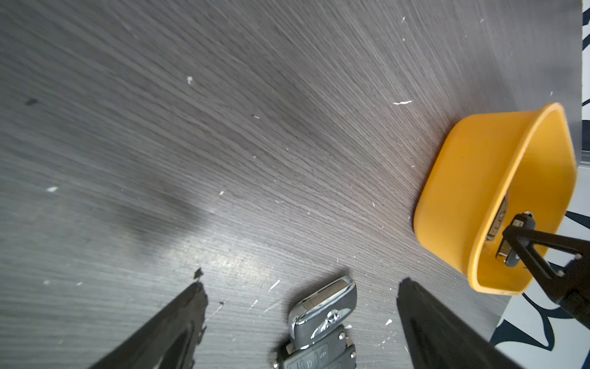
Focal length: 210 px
Your fingertips get to the car key seen at <316, 315> if you move the hand 1.3 centimeters to the right, 7.5 centimeters down and 3.6 centimeters forward.
